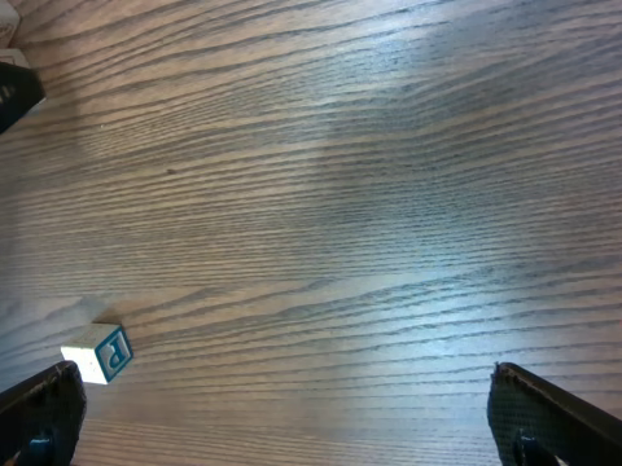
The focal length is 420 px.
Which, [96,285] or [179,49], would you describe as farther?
[96,285]

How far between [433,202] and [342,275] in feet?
0.20

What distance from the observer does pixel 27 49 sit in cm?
22.6

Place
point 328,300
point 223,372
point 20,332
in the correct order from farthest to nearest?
point 20,332, point 223,372, point 328,300

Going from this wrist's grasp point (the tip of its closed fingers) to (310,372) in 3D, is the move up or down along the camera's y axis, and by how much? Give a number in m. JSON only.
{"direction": "down", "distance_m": 0.052}

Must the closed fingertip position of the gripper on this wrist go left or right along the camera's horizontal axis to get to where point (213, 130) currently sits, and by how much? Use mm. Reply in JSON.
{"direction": "left", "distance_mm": 45}

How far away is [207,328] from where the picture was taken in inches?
10.70

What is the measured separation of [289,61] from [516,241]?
133 mm

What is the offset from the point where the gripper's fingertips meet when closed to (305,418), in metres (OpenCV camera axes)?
(0.002, 0.090, 0.186)

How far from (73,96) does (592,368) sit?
12.17 inches

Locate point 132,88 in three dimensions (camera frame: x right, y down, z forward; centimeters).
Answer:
(-9.5, -7.7, 21.8)

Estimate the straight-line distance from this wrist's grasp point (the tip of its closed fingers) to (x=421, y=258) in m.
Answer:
0.14

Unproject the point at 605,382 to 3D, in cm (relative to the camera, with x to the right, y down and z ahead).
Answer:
(14.4, 7.3, 21.4)

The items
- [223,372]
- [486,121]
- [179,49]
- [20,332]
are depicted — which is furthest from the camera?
[20,332]

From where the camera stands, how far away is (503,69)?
0.568 ft

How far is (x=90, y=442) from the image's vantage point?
36.8 cm

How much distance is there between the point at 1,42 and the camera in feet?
0.72

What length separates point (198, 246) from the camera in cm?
24.8

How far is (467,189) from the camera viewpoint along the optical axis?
0.20 metres

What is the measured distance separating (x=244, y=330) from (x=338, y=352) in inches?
2.40

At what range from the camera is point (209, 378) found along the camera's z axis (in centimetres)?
29.1

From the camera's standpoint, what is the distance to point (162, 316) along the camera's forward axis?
279 millimetres

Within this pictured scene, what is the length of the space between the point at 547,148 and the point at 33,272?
333 millimetres

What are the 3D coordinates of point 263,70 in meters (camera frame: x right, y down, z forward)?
(-0.023, -0.077, 0.197)

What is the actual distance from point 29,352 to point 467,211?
0.36m

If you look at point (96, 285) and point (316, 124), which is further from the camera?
point (96, 285)

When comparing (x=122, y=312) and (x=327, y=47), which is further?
(x=122, y=312)
